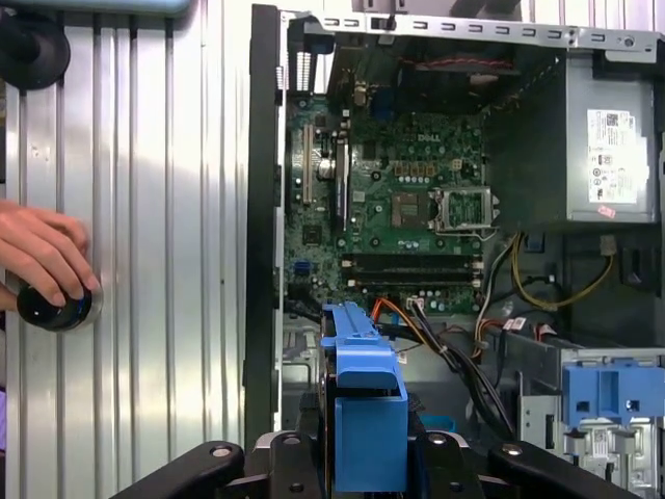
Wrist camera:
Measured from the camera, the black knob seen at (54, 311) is 40.2 centimetres away.
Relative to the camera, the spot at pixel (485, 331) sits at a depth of 44.7 centimetres.
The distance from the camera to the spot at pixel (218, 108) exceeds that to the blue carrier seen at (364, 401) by 35.6 centimetres.
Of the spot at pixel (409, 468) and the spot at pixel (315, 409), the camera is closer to the spot at pixel (409, 468).
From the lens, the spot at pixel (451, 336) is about 47.2 centimetres away.
